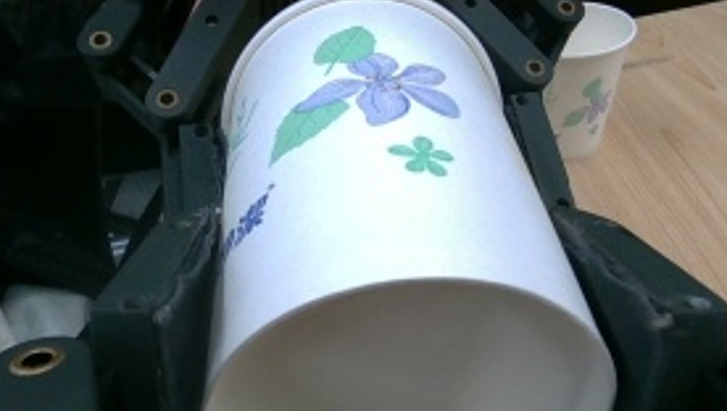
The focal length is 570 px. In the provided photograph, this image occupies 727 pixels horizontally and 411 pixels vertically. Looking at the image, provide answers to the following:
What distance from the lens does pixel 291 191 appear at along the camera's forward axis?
75mm

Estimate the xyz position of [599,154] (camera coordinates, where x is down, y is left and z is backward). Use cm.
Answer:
(-3.3, -15.4, -38.3)

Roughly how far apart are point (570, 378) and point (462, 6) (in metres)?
0.103

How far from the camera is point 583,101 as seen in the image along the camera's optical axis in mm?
346

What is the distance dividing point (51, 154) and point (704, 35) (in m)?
0.506

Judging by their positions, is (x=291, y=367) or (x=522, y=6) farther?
(x=522, y=6)

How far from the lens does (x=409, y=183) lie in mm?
71

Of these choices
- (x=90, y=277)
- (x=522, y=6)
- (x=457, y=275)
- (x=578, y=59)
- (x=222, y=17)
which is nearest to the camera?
(x=457, y=275)

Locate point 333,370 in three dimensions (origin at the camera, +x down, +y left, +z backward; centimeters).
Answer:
(2.0, 0.4, -7.0)

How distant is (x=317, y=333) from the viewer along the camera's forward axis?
2.64 inches

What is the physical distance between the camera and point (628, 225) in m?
0.331

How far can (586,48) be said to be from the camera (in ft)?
1.228

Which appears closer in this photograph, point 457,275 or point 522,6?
point 457,275

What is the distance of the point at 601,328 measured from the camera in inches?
3.03

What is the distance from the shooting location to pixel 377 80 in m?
0.087

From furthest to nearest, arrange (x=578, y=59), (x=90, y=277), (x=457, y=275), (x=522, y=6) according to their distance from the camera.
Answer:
(x=90, y=277), (x=578, y=59), (x=522, y=6), (x=457, y=275)

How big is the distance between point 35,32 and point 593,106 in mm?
311

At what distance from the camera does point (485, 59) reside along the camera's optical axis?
11.3cm

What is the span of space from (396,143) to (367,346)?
2.7cm

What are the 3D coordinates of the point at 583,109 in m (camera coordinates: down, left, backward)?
(-0.057, -0.131, -0.351)

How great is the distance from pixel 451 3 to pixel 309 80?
0.072m

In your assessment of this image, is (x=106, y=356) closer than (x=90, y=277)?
Yes

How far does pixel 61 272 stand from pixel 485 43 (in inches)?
12.51
